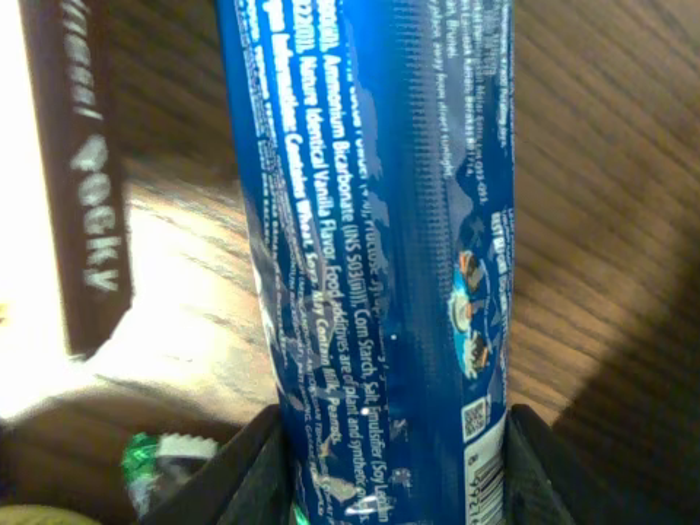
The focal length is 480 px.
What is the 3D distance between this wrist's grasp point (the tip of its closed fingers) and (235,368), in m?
0.040

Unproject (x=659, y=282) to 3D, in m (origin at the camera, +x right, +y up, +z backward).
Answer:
(0.085, -0.005, -0.122)

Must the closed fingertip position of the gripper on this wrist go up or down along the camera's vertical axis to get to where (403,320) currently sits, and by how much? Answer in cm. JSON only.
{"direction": "up", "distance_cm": 2.5}

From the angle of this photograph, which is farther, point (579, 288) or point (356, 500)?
point (579, 288)

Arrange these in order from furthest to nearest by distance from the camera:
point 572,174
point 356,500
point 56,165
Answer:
point 572,174 > point 356,500 > point 56,165

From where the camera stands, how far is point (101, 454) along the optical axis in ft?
0.375

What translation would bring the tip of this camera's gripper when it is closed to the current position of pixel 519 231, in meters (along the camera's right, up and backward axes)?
(0.034, 0.042, -0.018)

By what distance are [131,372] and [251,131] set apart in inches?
2.73

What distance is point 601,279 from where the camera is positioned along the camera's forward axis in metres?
0.119

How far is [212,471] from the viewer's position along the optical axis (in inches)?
2.67

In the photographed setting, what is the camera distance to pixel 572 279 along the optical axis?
118 millimetres

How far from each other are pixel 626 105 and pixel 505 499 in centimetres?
9.3

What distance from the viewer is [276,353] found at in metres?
0.080

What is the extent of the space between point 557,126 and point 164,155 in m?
0.087

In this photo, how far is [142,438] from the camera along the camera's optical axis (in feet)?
0.376

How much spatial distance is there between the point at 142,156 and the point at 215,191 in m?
0.015

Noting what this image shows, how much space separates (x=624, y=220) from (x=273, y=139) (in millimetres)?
95

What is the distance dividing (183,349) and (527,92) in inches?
3.83

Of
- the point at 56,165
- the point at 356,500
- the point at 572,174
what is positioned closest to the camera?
the point at 56,165

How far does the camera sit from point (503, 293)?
77mm

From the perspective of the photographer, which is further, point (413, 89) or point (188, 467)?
point (188, 467)

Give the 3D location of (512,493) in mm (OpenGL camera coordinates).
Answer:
(29, -41, -82)

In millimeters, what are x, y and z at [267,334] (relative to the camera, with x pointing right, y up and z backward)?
(-14, -12, -81)

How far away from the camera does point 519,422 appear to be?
3.19 inches

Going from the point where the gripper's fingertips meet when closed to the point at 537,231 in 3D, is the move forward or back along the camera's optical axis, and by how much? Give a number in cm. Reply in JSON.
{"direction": "forward", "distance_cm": 1.9}

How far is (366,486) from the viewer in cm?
7.7

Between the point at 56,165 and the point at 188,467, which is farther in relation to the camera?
the point at 188,467
